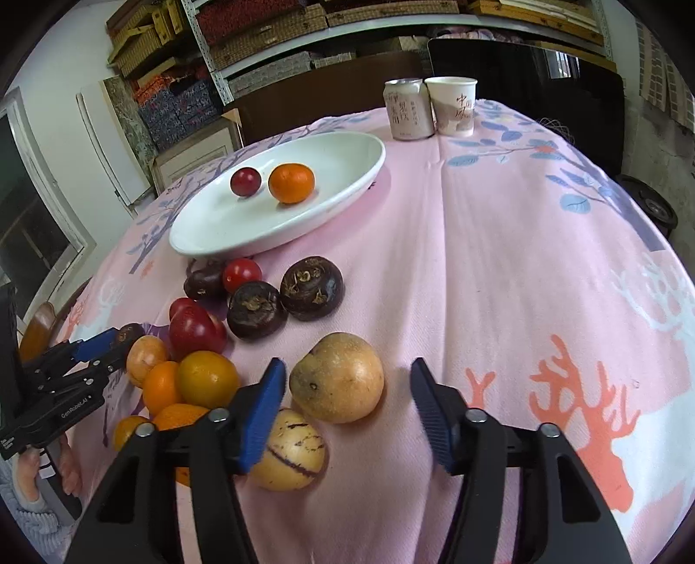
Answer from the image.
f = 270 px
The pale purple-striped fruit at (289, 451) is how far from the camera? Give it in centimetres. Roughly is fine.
9 cm
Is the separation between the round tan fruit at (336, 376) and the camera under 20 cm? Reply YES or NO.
YES
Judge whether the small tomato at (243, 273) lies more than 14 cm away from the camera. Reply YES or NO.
YES
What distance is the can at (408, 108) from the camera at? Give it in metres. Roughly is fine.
0.29 m
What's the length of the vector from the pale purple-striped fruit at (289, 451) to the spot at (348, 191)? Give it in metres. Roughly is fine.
0.17 m
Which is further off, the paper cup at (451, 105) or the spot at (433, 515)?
the paper cup at (451, 105)
